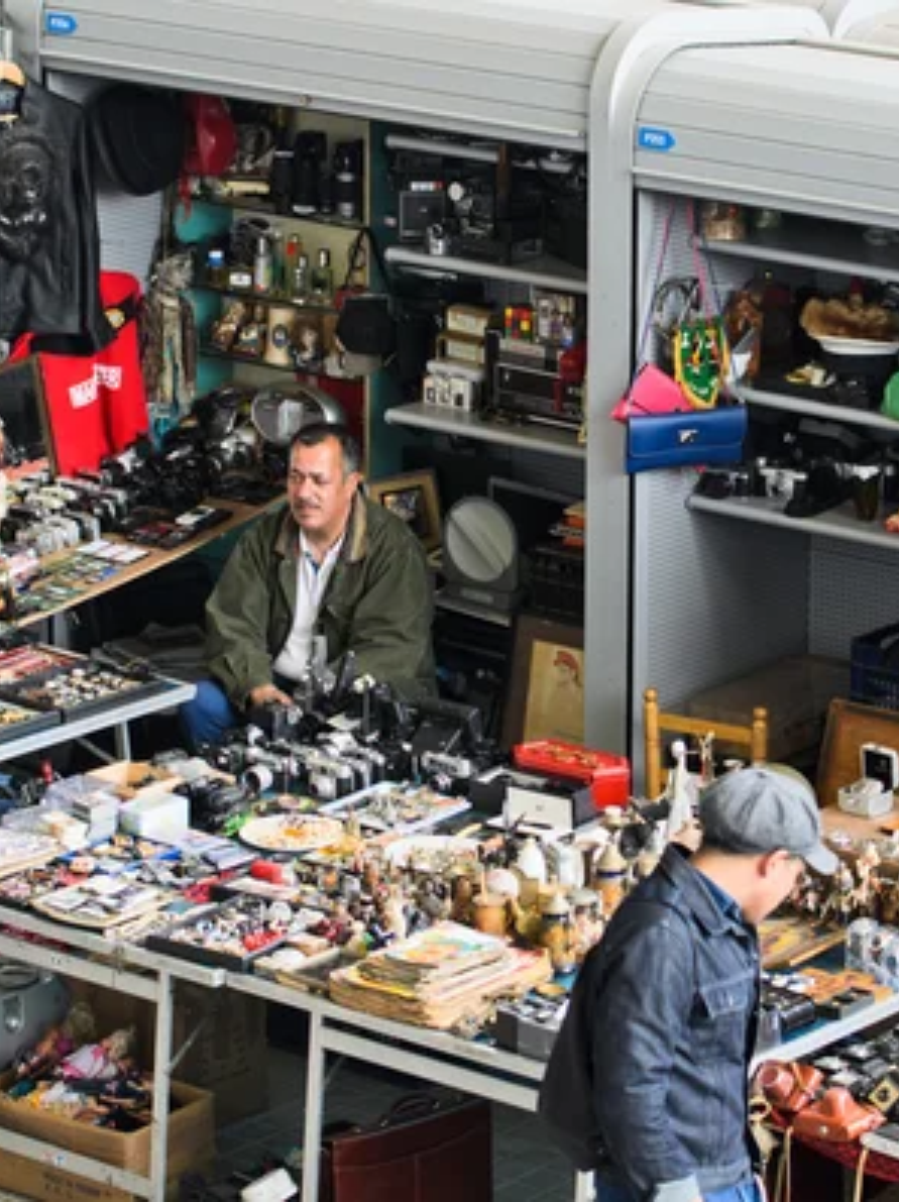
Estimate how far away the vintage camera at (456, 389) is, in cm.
1106.2
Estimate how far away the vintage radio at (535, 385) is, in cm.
1076.6
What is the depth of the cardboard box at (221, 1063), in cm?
889.8
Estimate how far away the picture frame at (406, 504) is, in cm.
1135.9
